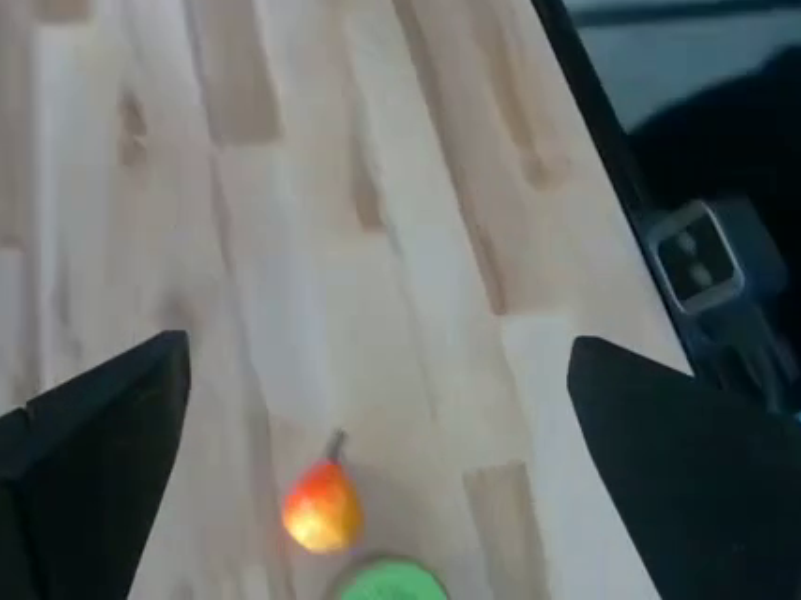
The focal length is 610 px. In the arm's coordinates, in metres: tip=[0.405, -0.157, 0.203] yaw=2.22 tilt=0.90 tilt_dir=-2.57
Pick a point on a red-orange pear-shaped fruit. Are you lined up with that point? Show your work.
Red-orange pear-shaped fruit: pixel (321, 507)
Going straight down, the gripper lands at: (317, 518)
Offset right in the image: about 0.001 m
Offset up in the image: about 0.004 m
Image right, in the arm's axes = (cos(yaw), sin(yaw)) = (cos(2.22), sin(2.22)) = (-0.605, 0.797)
Image up, in the arm's axes = (-sin(yaw), cos(yaw)) = (-0.797, -0.605)
Move = offset right * image right + offset up * image up = 0.001 * (-0.605, 0.797) + 0.004 * (-0.797, -0.605) = (-0.004, -0.002) m
New position = tip + move = (0.405, -0.157) + (-0.004, -0.002) = (0.401, -0.159) m
Distance to move = sqrt((-0.004)^2 + (-0.002)^2) = 0.004 m
Lined up (within 0.02 m)? 0.004 < 0.02, so yes
